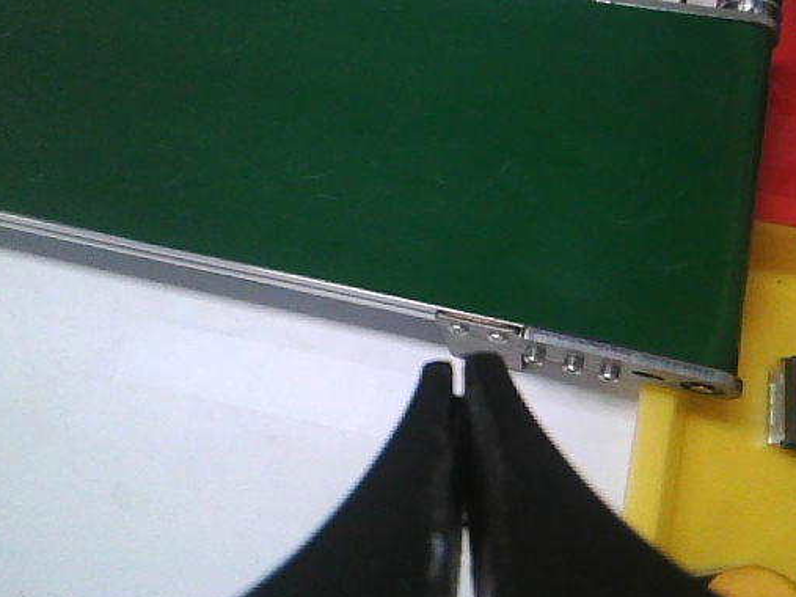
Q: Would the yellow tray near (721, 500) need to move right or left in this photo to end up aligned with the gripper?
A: Left
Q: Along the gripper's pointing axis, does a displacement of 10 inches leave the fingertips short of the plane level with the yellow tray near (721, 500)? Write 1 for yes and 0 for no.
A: 0
